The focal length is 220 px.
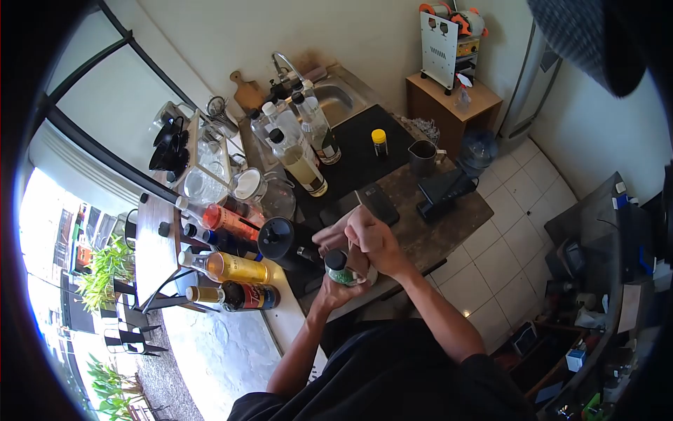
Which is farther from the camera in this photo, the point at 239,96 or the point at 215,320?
the point at 215,320

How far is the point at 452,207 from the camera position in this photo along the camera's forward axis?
1.813 ft

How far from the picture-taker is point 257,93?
32.93 inches

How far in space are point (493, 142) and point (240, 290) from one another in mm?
1385

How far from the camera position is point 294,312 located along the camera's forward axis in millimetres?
543

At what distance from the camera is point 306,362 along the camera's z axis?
347mm

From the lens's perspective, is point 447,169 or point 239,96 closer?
point 447,169

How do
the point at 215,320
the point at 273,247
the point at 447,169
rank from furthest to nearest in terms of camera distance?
the point at 215,320
the point at 447,169
the point at 273,247

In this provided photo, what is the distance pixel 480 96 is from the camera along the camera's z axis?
922 millimetres

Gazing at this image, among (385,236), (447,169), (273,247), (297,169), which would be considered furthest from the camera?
(447,169)

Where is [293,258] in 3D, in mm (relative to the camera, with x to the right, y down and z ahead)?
(-152, 121, 558)

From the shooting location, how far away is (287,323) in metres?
0.53

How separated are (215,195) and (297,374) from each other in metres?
0.53

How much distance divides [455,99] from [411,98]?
37.4 cm

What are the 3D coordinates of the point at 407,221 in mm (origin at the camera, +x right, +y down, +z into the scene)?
(160, 24, 578)

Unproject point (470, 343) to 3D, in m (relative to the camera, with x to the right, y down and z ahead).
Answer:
(0.214, 0.230, 0.287)

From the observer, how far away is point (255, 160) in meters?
0.80

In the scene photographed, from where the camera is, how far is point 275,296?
21.09 inches

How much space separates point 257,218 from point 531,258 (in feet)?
5.26

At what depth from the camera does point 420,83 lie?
105.6 cm

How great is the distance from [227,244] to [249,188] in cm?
15.8

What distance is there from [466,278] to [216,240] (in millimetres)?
1332
